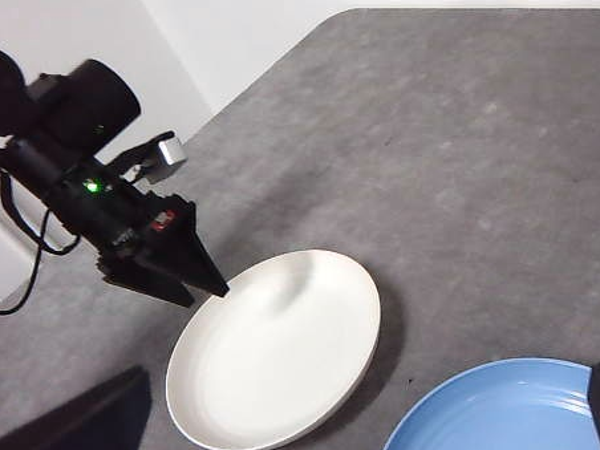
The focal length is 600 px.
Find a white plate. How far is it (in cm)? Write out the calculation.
Position in the image: (276, 351)
Opposite edges: (188, 439), (360, 266)
Apparent span = √((360 − 188)² + (439 − 266)²) = 244 px
Real span ≈ 19.7 cm
Distance = focal length × real span ÷ apparent span = 600 × 19.7 ÷ 244 = 48.4 cm
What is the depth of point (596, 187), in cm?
52.9
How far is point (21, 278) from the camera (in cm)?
136.1
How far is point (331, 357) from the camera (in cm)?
49.1
